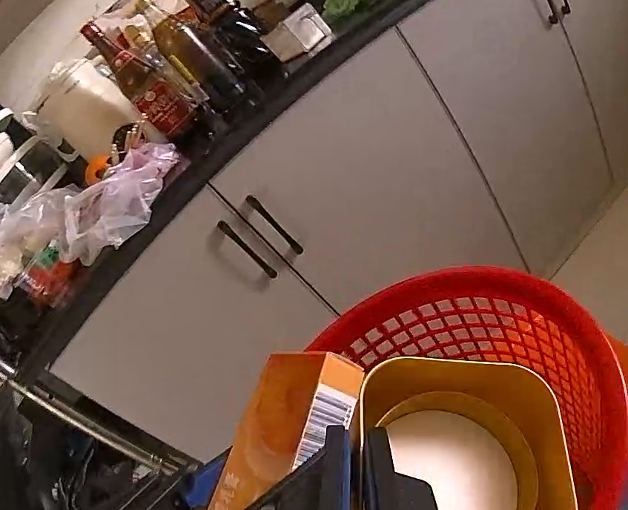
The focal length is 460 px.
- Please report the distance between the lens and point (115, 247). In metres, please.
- It's about 0.600 metres away.
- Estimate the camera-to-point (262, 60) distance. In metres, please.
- About 0.771 metres.
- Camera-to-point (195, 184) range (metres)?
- That's 0.631 metres.
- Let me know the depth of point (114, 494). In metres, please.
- Depth: 0.701 metres.
